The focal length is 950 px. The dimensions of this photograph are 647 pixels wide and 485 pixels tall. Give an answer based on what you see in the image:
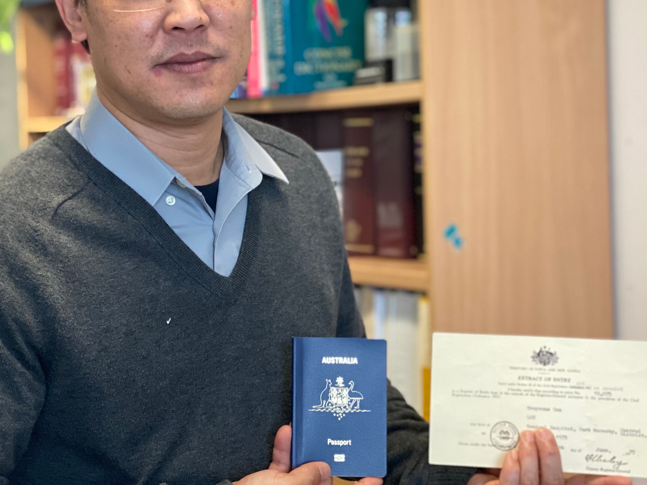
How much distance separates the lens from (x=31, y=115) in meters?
3.06

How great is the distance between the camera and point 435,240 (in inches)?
71.1

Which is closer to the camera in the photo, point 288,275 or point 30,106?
point 288,275

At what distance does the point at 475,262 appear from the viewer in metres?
1.84

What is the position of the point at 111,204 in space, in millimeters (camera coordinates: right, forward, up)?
(-271, 1197, 49)

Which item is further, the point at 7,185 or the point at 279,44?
the point at 279,44

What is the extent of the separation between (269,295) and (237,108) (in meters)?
1.01

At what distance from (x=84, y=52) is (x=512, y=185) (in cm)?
162

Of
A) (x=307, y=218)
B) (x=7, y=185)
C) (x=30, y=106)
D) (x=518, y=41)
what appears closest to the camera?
(x=7, y=185)

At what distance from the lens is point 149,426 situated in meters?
1.19

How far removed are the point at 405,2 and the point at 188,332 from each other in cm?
109

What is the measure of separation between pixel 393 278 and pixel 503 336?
0.68m

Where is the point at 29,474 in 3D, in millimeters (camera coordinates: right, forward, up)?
(-368, 1183, -290)

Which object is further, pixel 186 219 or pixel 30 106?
pixel 30 106

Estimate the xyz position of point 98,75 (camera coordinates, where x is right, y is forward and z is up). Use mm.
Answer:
(-307, 1271, 228)

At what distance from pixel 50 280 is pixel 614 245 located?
4.18 feet

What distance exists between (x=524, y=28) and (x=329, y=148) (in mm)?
542

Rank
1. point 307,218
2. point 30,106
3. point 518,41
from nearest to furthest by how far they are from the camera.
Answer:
point 307,218 < point 518,41 < point 30,106

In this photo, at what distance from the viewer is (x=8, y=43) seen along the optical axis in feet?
10.8

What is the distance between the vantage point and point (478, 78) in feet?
5.94

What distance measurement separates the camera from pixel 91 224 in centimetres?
118

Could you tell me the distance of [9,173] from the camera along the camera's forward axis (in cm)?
120

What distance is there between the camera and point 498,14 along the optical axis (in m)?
1.82
